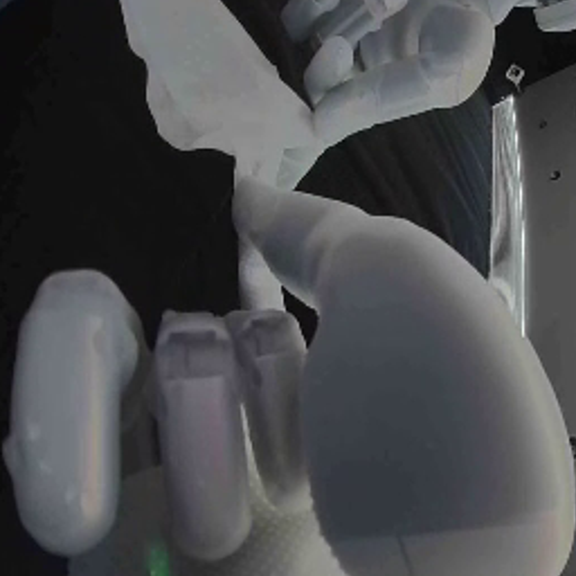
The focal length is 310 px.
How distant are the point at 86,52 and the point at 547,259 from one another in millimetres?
1958

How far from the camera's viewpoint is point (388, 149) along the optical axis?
39.29 inches

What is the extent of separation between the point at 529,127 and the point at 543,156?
35.5cm

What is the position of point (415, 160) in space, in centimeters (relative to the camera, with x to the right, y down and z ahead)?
(50.3, -41.1, 110.0)

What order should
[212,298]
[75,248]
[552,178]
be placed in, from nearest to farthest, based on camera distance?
[75,248]
[212,298]
[552,178]

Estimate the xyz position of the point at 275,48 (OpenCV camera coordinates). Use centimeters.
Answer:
(-4.4, -52.5, 73.4)

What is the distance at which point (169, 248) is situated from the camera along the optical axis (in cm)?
54.5

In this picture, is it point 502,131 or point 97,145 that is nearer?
point 97,145

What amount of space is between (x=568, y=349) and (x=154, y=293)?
156.7 cm

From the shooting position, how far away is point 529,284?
1.276 meters

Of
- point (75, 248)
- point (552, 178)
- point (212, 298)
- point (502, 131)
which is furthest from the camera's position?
point (502, 131)

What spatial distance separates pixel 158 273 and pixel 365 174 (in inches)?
26.22

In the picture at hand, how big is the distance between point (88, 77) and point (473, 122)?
208.6 cm

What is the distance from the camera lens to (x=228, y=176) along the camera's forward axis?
63.3 centimetres

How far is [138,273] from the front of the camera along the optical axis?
1.658ft

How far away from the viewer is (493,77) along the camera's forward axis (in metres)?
1.999

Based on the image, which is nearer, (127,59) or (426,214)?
(127,59)

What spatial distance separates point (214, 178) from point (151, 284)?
0.717 feet

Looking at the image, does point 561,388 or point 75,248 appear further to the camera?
point 561,388

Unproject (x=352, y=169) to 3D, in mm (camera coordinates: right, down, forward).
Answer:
(190, -286, 871)

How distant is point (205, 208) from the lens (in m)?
0.595

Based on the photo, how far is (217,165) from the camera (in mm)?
616

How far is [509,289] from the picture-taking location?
1332mm
